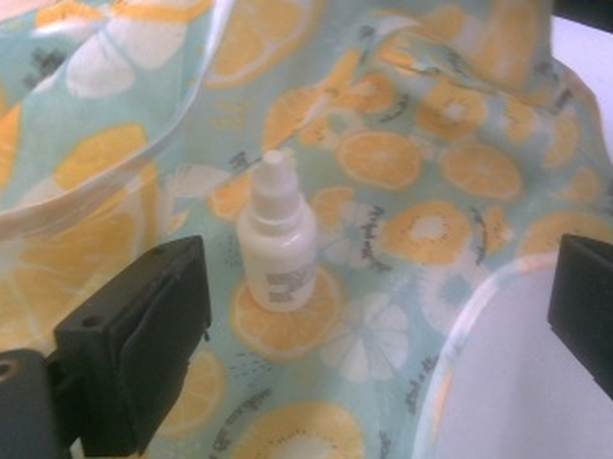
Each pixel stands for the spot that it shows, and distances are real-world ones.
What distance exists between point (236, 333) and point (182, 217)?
0.072 metres

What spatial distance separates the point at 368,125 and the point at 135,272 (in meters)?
0.211

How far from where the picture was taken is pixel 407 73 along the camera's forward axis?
0.886 feet

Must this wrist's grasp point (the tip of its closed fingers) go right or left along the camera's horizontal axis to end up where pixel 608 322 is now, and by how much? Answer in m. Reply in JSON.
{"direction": "right", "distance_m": 0.039}

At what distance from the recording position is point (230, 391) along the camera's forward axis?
166mm

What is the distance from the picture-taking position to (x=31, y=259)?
0.656 feet

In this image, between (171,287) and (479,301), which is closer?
(171,287)

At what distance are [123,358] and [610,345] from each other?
0.282 ft

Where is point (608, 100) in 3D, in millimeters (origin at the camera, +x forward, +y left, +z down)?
(275, -213, -92)

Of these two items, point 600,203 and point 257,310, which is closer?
point 257,310

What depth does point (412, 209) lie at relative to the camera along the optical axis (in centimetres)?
22.4

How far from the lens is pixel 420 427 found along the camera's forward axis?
0.159m

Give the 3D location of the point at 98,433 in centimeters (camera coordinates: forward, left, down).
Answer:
(6.6, 3.2, 3.1)

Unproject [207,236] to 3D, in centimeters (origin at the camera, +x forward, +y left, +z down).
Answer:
(21.2, 4.9, 0.3)

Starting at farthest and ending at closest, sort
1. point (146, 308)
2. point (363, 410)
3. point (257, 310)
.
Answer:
1. point (257, 310)
2. point (363, 410)
3. point (146, 308)

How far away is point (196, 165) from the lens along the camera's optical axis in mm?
236

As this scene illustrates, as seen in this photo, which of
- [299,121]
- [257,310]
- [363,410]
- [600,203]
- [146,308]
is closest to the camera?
[146,308]

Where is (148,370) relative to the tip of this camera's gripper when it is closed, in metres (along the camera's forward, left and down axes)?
(-0.041, 0.045, 0.016)

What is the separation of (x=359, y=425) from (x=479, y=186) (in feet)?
0.478

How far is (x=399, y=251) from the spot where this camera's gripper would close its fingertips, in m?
0.096

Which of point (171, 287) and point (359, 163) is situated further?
point (359, 163)

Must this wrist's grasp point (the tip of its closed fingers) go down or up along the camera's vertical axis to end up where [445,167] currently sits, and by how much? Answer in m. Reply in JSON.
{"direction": "up", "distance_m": 0.045}

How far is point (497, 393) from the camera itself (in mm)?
172

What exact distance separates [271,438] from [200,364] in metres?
0.042

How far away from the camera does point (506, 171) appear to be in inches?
9.22

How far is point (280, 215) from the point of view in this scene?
14.5 centimetres

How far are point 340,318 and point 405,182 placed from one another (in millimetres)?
96
